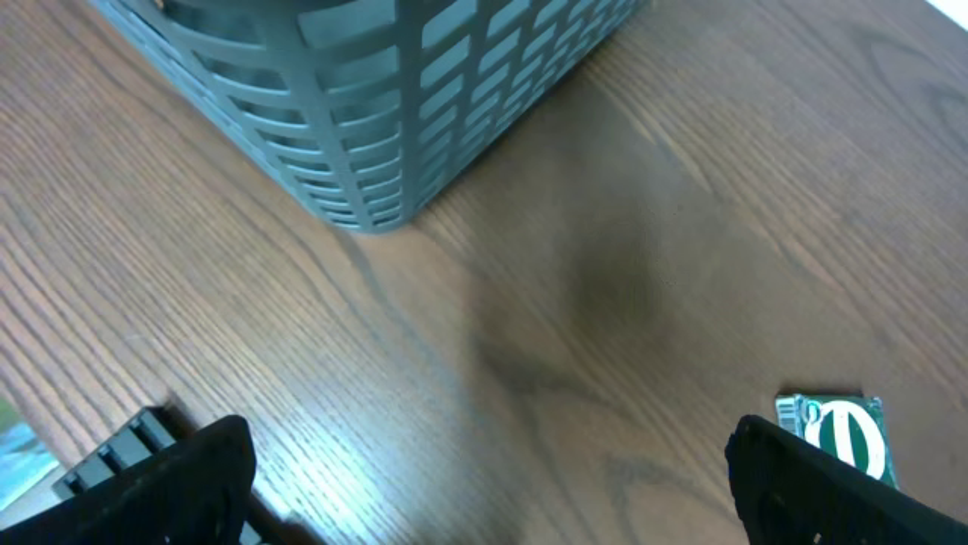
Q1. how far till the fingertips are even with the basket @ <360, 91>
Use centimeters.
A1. ~10.0 centimeters

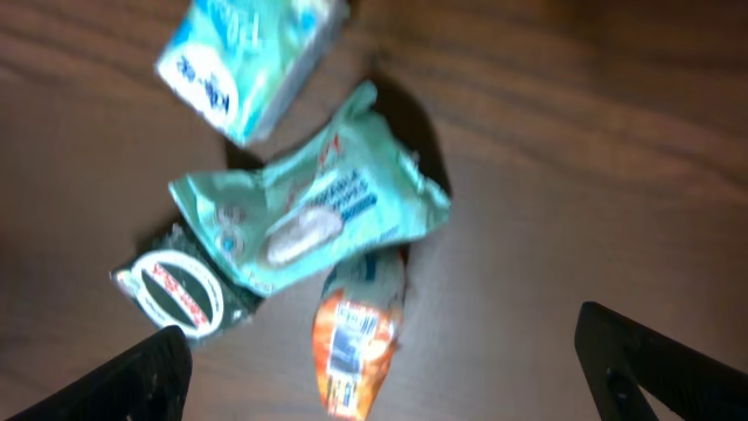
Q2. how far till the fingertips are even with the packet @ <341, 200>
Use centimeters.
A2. ~7.2 centimeters

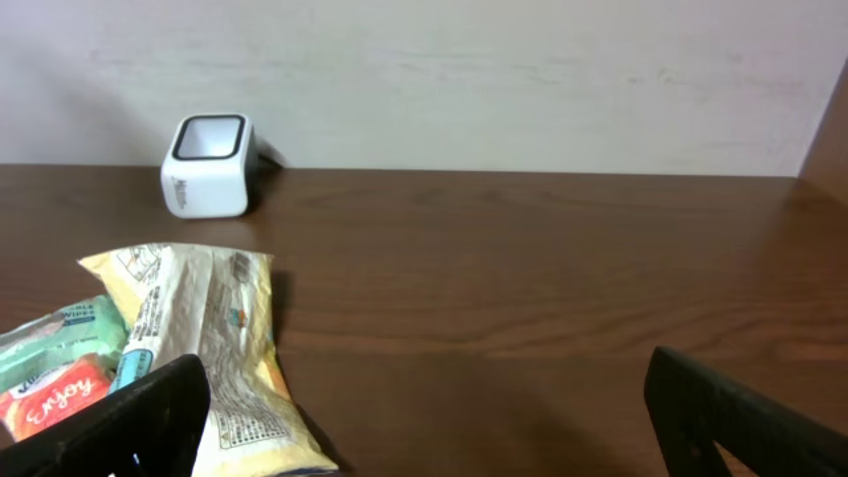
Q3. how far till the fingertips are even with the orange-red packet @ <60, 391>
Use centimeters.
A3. ~10.4 centimeters

